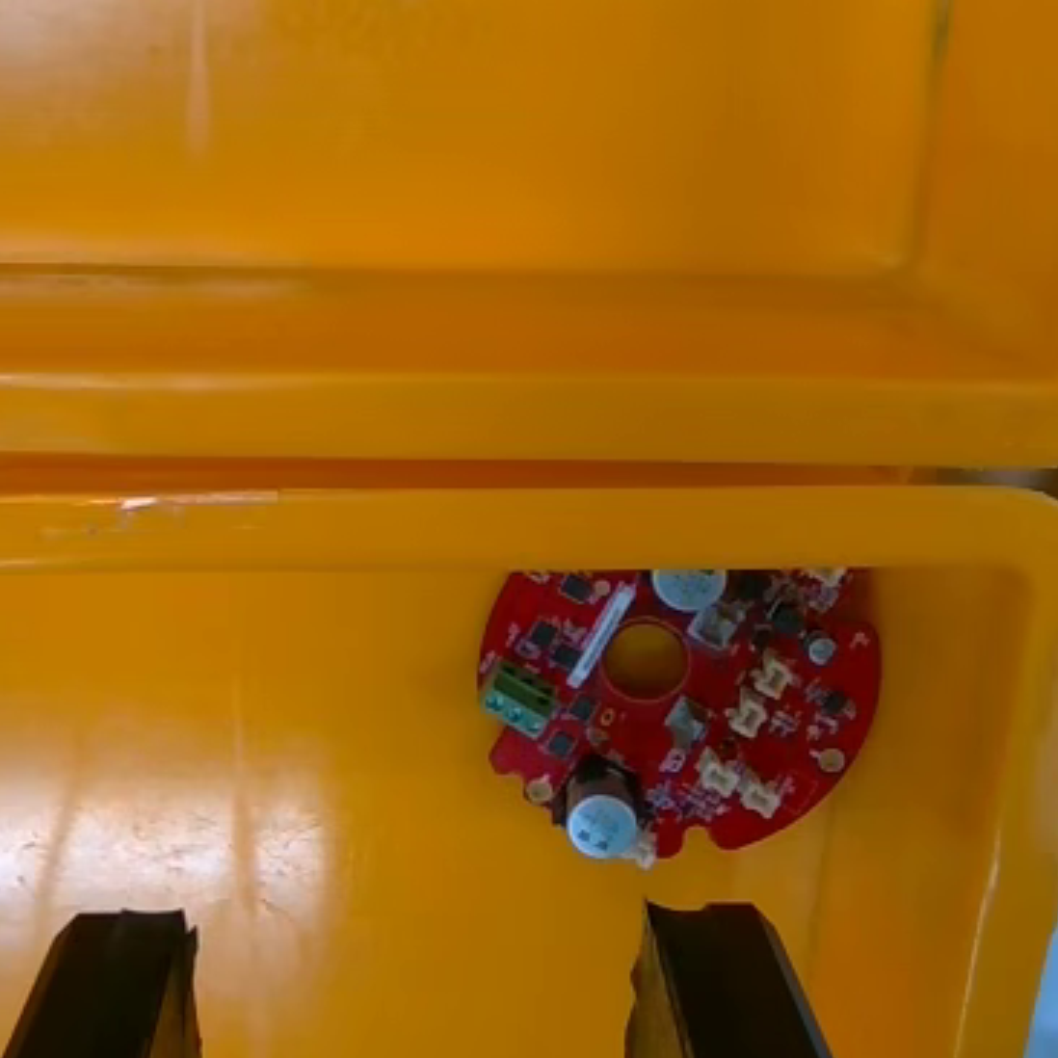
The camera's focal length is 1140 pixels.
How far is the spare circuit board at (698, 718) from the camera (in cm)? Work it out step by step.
True size ≈ 8.8 cm
Endpoints: (492, 718), (874, 718)
Size in pixels = 874 − 492 = 382 px
Distance from the camera = focal length × true size / size in pixels = 1140 × 8.8 / 382 = 26.3 cm
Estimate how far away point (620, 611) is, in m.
0.261
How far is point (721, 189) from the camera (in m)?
0.240
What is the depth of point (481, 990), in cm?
30.1
